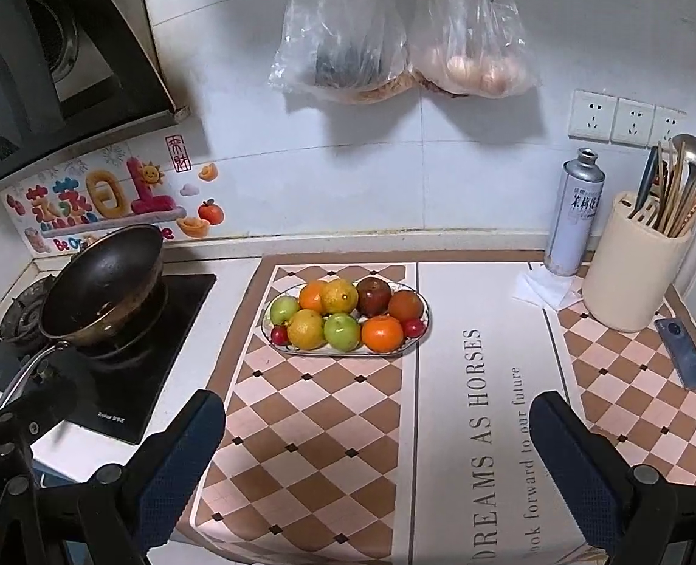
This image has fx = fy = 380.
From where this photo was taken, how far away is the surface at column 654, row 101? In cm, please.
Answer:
45.1 cm
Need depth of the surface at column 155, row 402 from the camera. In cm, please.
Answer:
55.8 cm
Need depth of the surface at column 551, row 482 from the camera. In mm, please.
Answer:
379 mm
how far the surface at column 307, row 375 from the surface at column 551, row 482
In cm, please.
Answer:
38.8 cm
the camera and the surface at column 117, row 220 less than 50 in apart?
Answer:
yes
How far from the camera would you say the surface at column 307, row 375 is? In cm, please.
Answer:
56.9 cm
